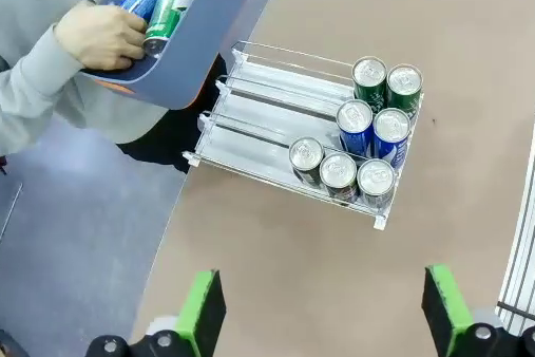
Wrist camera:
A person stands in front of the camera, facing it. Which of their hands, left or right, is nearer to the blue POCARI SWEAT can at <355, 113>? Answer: Left
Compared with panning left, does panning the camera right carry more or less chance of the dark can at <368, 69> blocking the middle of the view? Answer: More
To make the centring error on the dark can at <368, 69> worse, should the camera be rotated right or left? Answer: Left
